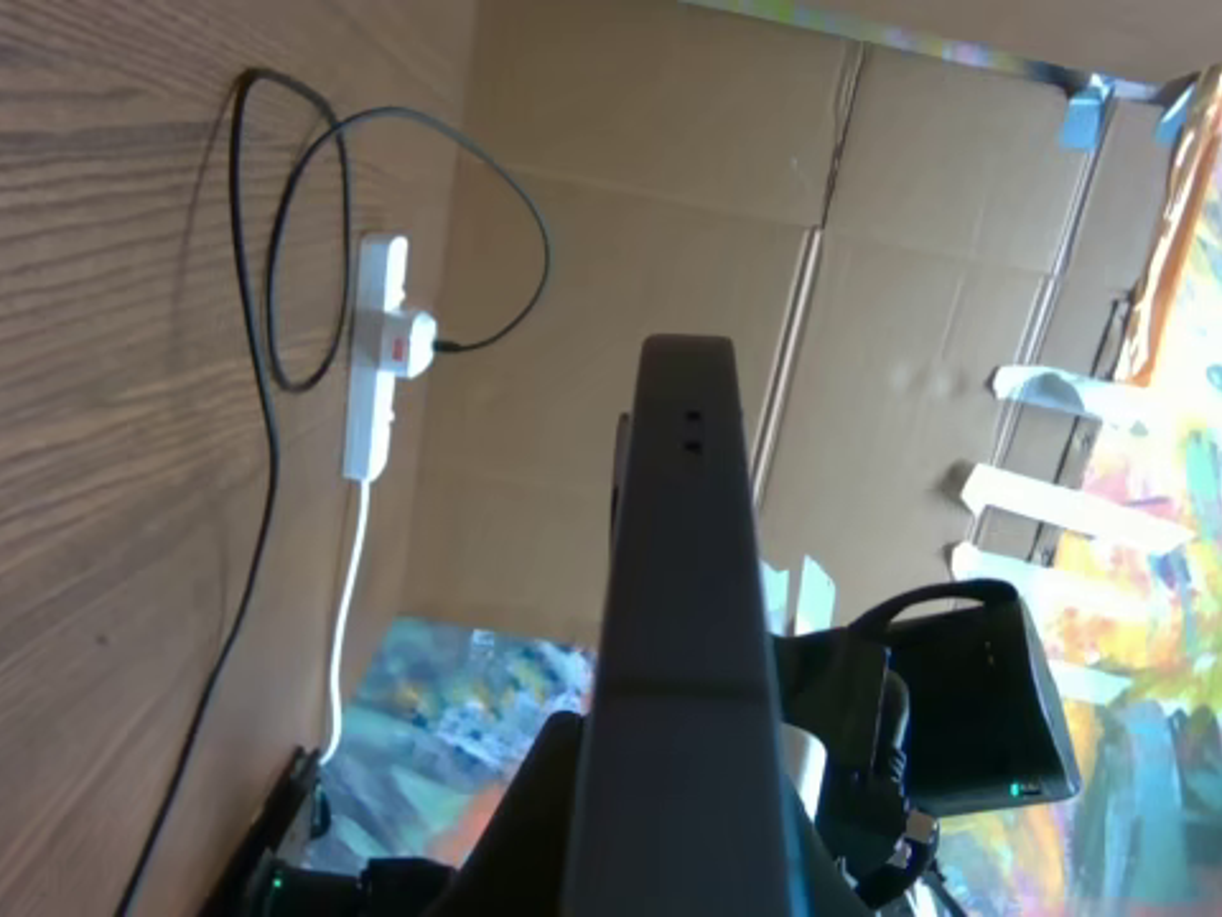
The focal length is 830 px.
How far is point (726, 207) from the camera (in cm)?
100.6
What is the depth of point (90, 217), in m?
0.299
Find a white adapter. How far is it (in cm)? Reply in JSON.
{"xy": [393, 342], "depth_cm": 65.9}
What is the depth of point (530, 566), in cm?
111.9
